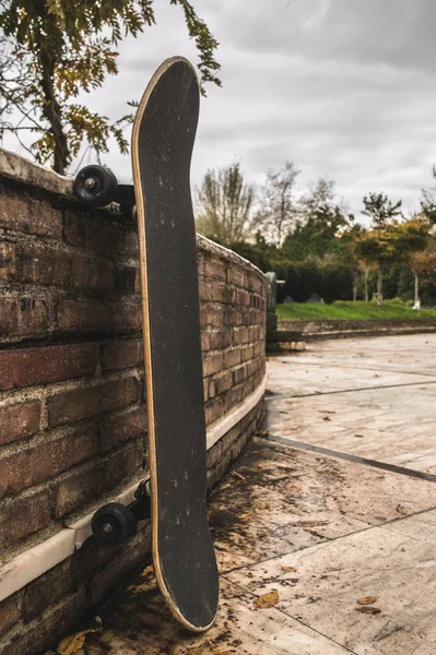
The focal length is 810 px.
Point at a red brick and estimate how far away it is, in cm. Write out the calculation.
Pixel: (91, 401)
Opposite edges: (48, 413), (138, 388)
Size in the image = √((138 - 48)² + (413 - 388)²) = 93 px
Physical size ≈ 13.1 cm
Depth = focal length × physical size / size in the image = 810 × 13.1 / 93 = 114.1 cm
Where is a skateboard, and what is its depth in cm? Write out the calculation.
Pixel: (166, 345)
Opposite edges: (157, 70), (188, 629)
Size in the image = √((188 - 157)² + (629 - 70)²) = 560 px
Physical size ≈ 77.7 cm
Depth = focal length × physical size / size in the image = 810 × 77.7 / 560 = 112.4 cm
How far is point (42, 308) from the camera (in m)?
1.029
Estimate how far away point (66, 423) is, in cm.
107.8
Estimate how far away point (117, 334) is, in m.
1.218
